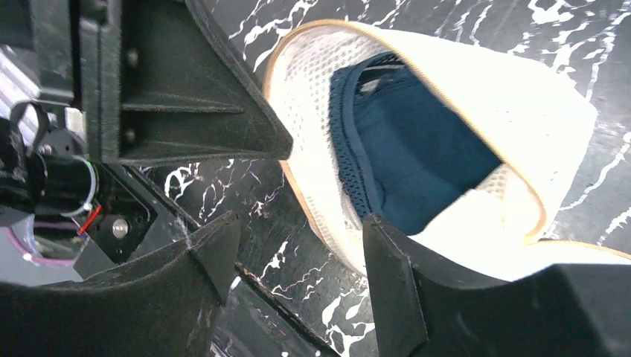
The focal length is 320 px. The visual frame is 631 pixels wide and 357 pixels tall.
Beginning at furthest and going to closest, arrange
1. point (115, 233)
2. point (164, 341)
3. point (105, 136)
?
point (115, 233) > point (105, 136) > point (164, 341)

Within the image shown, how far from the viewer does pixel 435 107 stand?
0.652 ft

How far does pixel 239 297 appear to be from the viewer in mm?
298

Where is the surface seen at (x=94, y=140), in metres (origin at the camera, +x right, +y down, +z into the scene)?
(-0.076, -0.014, 0.110)

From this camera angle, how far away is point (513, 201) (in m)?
0.19

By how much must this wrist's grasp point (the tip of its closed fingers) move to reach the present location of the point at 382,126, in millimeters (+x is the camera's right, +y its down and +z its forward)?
(50, -53, 56)

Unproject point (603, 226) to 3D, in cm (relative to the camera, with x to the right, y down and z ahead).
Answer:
(20.1, 3.1, 22.3)

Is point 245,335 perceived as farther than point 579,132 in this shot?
Yes

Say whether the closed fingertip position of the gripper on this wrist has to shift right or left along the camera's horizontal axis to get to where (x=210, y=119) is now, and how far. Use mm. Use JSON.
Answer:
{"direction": "left", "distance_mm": 37}

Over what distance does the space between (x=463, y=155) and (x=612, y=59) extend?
13.8cm

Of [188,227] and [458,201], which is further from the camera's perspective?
[188,227]

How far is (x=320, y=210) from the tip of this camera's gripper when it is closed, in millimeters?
27

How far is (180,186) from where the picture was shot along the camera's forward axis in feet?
1.08

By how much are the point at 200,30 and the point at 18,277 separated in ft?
1.46

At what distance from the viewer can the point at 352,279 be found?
0.27 meters

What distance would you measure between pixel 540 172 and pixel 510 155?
1.06 inches

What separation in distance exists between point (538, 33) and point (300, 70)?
0.20m

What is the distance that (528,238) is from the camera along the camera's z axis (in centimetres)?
19.6

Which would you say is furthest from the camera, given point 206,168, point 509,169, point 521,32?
point 206,168

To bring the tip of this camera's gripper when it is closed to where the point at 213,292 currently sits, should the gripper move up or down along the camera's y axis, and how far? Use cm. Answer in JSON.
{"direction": "down", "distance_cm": 1.8}

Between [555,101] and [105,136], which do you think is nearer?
[105,136]

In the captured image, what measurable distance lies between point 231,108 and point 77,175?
285 mm

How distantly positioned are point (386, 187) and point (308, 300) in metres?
0.12

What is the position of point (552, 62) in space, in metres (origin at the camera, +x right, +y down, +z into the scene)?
(0.181, -0.091, 0.244)

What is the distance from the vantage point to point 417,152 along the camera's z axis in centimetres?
22.1

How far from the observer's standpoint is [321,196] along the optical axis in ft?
0.57

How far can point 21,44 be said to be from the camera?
118mm
